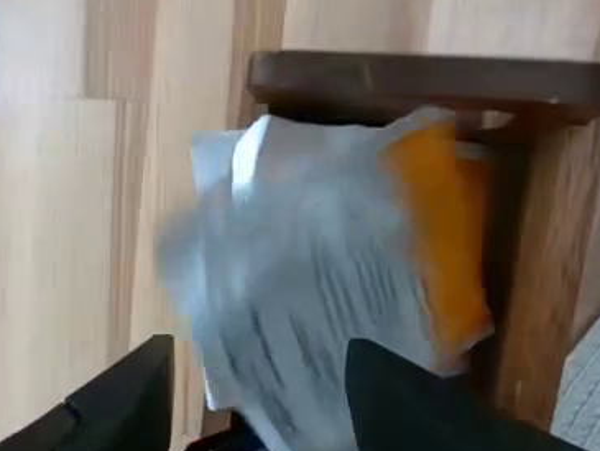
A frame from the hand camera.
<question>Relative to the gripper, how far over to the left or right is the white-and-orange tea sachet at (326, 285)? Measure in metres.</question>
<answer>Should be 0.011 m right.</answer>
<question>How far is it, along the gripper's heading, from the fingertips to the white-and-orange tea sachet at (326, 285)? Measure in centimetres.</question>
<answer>About 0.6 cm along the axis.</answer>
